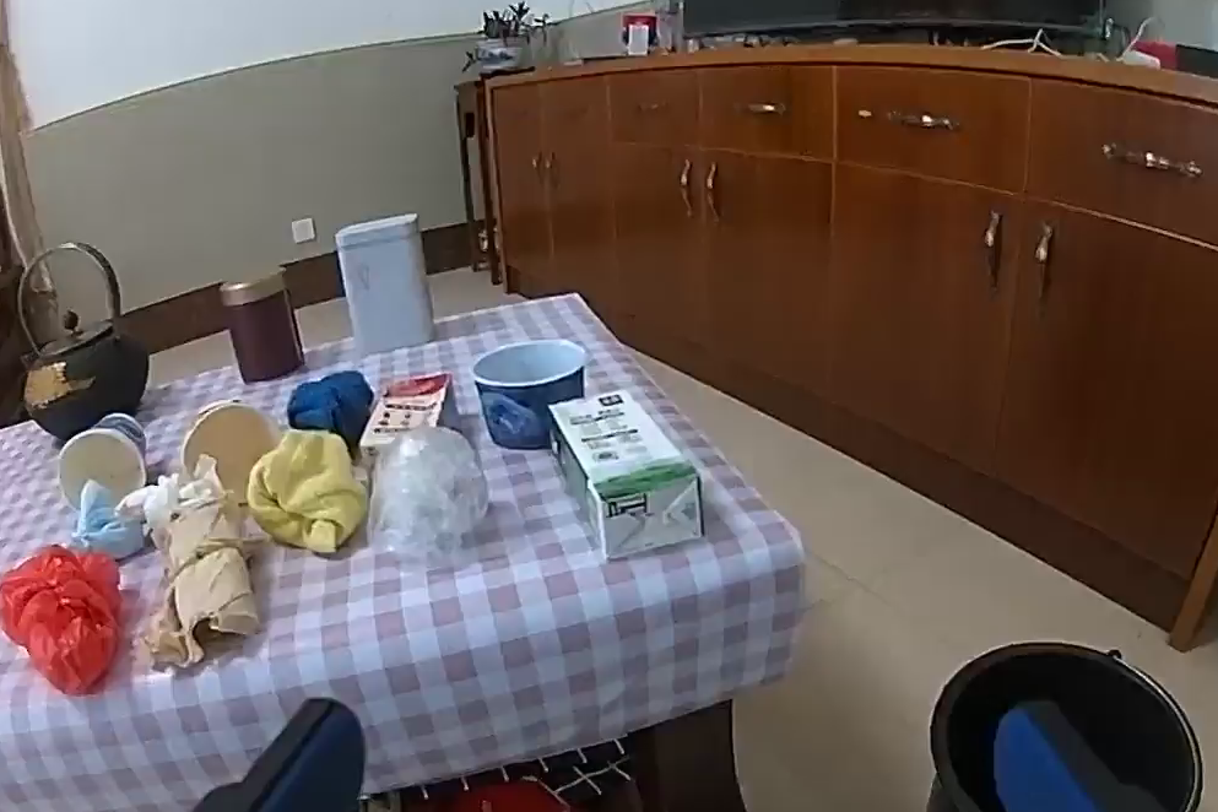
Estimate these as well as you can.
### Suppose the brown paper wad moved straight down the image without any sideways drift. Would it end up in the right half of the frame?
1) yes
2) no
2

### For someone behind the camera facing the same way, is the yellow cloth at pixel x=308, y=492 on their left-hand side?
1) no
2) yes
2

